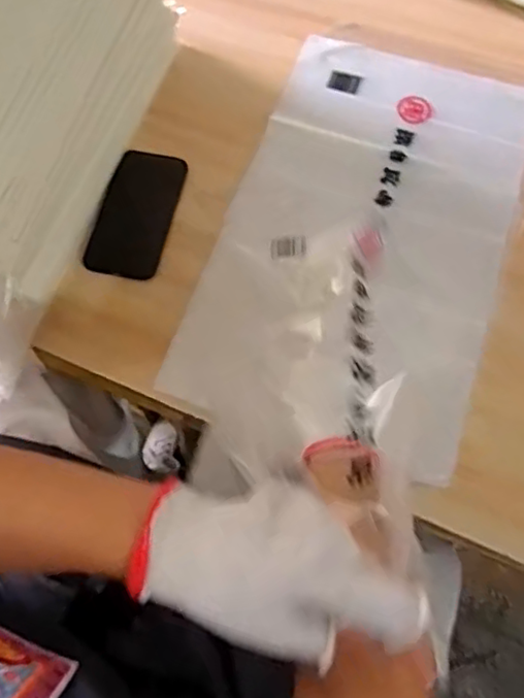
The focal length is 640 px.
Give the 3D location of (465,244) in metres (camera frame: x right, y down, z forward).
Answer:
(0.206, -0.107, 0.651)

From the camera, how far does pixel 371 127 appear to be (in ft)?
2.359

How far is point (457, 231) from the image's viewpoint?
2.156ft

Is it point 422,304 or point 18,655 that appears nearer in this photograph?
point 18,655

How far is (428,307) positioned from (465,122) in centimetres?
24.7

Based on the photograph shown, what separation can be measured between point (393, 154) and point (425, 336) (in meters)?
0.232

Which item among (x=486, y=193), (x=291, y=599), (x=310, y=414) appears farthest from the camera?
(x=486, y=193)

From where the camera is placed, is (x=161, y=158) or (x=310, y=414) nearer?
(x=310, y=414)

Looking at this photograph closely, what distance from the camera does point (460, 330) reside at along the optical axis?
2.005ft

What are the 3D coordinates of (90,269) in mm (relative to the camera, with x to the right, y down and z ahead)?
(-179, -84, 660)

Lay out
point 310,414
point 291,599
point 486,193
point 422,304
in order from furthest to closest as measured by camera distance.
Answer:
point 486,193
point 422,304
point 310,414
point 291,599

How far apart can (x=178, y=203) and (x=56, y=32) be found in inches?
8.41

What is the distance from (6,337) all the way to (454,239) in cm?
44.3

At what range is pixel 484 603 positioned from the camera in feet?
4.202

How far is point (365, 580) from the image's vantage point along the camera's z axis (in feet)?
0.984

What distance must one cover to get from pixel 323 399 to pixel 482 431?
19.7cm

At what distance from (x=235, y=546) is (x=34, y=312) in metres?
0.385

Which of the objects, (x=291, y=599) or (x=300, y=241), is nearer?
(x=291, y=599)

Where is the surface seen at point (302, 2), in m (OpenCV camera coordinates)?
(0.051, -0.434, 0.784)

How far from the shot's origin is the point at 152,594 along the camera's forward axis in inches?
12.85

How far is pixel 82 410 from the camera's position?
755mm

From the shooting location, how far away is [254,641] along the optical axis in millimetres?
317

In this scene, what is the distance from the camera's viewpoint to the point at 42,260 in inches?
23.39
